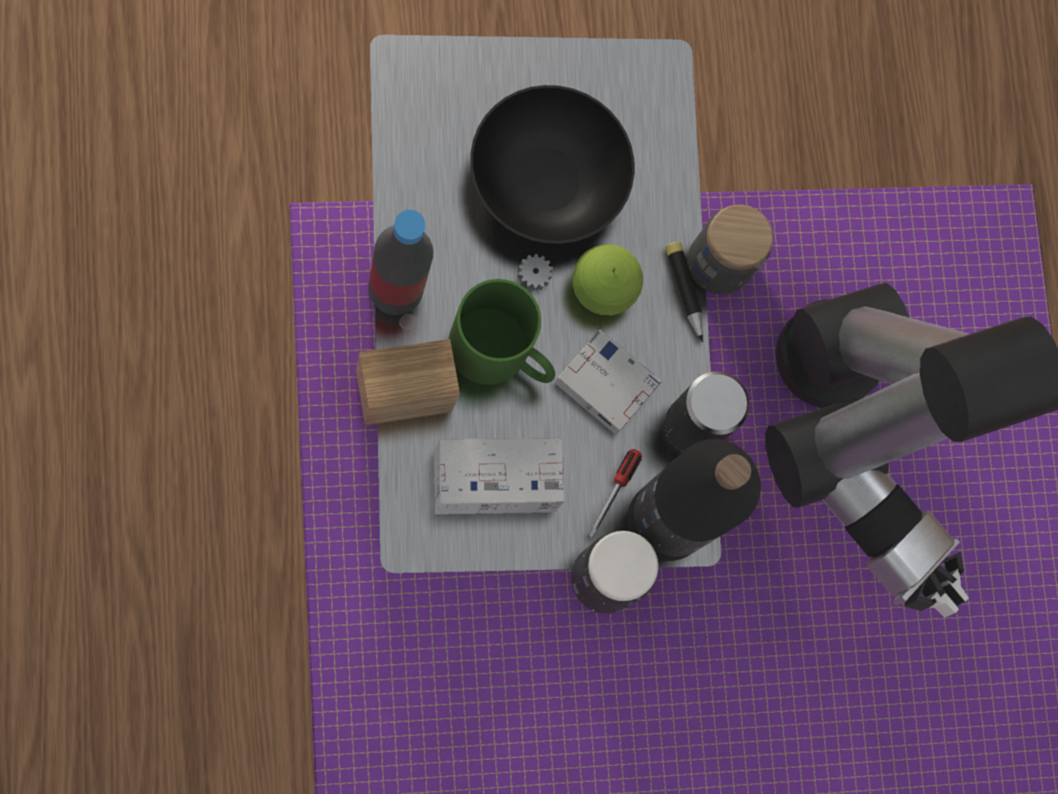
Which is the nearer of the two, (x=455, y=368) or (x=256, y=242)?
(x=455, y=368)

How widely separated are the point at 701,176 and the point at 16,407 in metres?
1.143

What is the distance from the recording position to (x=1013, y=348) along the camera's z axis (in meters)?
1.660

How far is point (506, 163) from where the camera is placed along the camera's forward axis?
208.0cm

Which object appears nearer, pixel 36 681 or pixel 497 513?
pixel 497 513

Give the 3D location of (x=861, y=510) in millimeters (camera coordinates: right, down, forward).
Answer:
(337, 115, 1913)

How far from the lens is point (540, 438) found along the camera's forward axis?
6.403 feet

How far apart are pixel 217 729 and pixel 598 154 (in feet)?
3.848

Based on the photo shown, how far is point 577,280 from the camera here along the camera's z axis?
201.8 cm

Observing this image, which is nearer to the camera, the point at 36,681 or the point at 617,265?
the point at 617,265

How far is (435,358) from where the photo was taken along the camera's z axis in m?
1.936

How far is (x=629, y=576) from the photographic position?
1.886 m

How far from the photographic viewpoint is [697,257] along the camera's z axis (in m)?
2.035

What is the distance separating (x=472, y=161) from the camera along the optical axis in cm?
202.1

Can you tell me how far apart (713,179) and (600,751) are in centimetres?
134.9

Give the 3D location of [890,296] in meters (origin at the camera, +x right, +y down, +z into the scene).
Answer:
(0.376, -0.104, 1.965)

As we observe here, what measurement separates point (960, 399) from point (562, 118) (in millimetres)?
629
